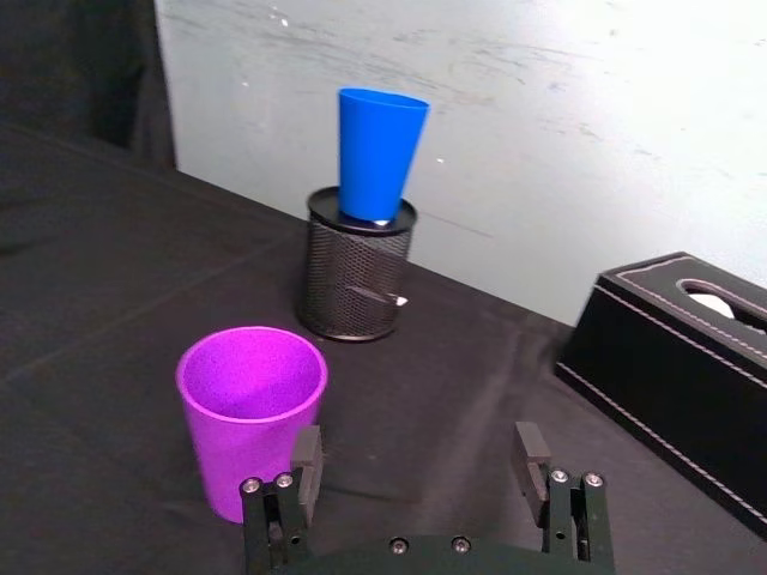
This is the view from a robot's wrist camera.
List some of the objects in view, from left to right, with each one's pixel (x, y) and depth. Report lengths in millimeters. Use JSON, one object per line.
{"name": "purple plastic cup", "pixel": [247, 393], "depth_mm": 244}
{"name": "black mesh pen holder", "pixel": [355, 268], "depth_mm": 339}
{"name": "blue plastic cup", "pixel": [379, 132], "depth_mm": 301}
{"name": "black tissue box", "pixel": [672, 347], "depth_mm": 297}

